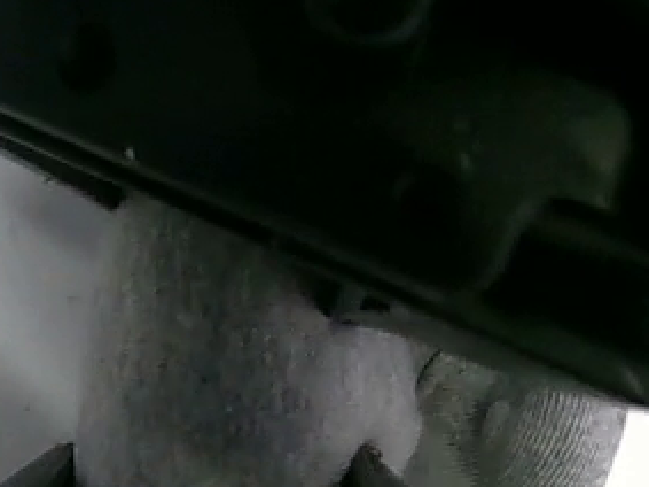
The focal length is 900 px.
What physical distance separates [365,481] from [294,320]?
26mm

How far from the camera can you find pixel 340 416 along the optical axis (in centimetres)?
12.4

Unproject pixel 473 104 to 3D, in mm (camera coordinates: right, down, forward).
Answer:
(7, -7, 48)

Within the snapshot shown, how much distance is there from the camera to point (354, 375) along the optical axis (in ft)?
0.409

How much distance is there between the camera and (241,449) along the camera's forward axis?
118mm

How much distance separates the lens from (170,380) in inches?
4.60

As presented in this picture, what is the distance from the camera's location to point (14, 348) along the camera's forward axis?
14.3 cm

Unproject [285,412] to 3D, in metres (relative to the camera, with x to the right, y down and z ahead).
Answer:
(-0.005, 0.022, 0.119)

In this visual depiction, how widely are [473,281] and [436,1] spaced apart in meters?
0.014

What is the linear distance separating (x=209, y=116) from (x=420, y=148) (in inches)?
0.44

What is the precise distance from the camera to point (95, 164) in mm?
60

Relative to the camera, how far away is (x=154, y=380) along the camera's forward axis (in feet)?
0.385

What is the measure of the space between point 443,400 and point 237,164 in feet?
0.382

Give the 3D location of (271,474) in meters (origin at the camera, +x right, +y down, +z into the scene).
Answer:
(-0.007, 0.031, 0.119)

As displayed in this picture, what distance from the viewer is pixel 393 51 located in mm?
46

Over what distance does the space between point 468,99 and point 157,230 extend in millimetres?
76

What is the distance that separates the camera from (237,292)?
0.378ft
